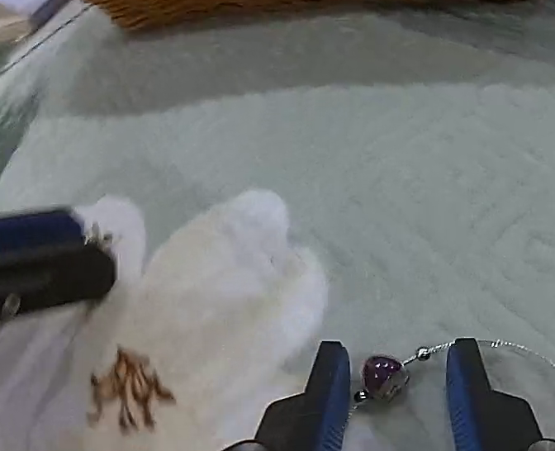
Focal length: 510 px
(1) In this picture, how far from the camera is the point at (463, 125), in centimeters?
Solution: 16.3 cm.
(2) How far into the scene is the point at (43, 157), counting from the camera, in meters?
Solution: 0.223 m.
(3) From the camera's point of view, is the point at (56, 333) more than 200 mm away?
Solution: No.
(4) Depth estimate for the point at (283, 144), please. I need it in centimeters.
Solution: 18.1 cm.
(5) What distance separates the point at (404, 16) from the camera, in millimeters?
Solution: 213 mm.
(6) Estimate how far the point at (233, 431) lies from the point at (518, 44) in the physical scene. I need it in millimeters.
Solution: 179 mm.
